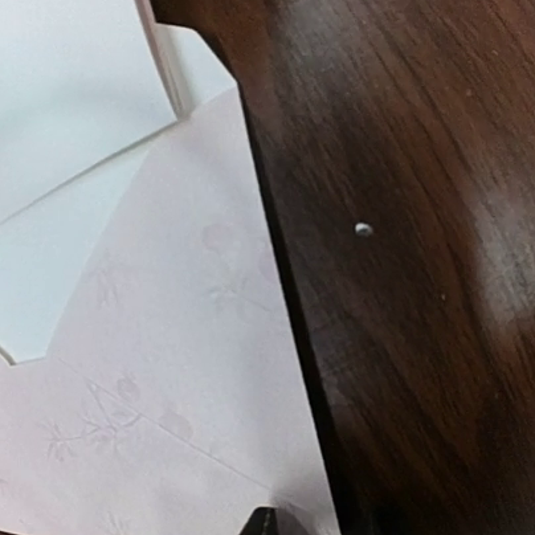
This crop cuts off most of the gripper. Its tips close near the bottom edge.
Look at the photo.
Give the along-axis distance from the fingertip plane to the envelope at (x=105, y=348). 2.8 centimeters
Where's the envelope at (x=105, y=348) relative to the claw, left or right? left
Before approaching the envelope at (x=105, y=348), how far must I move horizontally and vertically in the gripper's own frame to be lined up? left: 5.5 centimeters, then up: 3.0 centimeters
